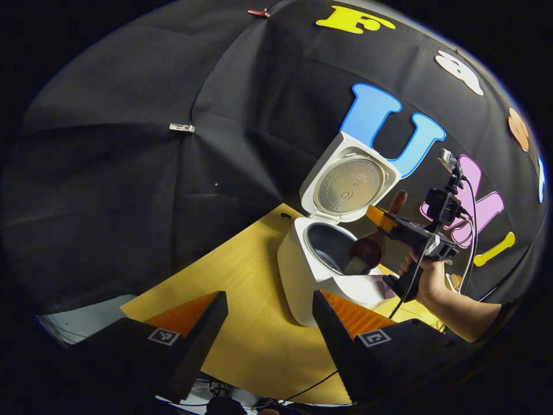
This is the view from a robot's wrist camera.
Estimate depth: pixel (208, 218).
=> 79.9 cm
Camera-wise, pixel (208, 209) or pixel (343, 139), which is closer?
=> pixel (343, 139)
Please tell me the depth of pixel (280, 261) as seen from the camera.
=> 44.4 cm
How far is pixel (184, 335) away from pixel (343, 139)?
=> 40.9 cm
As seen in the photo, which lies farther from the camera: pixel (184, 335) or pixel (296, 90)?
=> pixel (296, 90)
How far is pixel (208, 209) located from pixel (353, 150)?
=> 64.1 cm
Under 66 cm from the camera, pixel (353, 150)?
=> yes
